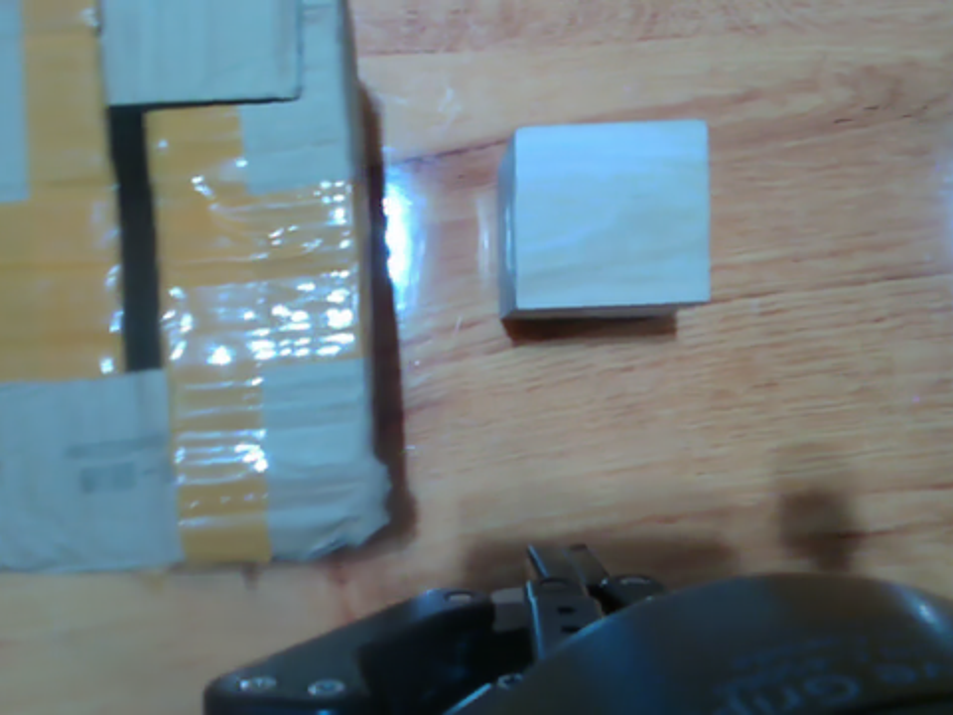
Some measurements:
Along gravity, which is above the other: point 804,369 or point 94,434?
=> Point 94,434
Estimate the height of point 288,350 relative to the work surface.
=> 11.5 cm
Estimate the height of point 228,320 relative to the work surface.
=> 11.5 cm
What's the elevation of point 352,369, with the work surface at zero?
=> 11.4 cm
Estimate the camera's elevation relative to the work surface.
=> 34.1 cm
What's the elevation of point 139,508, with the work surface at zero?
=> 11.6 cm
